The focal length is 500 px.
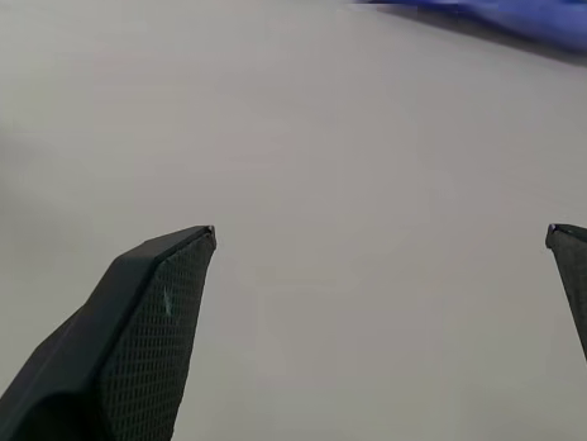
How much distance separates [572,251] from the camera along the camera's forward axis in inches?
3.57

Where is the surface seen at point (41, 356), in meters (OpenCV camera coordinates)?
(-0.031, 0.017, 0.065)

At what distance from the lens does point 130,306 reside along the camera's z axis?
2.71 inches

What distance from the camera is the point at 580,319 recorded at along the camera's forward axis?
0.291 ft

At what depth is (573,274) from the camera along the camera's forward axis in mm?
91

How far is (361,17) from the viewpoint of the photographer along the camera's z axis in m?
0.48

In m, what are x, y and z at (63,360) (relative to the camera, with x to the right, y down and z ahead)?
(-0.028, 0.017, 0.063)

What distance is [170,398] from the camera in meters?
0.08

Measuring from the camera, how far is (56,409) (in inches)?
2.34

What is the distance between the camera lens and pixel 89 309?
0.230ft

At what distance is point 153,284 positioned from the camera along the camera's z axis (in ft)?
0.24
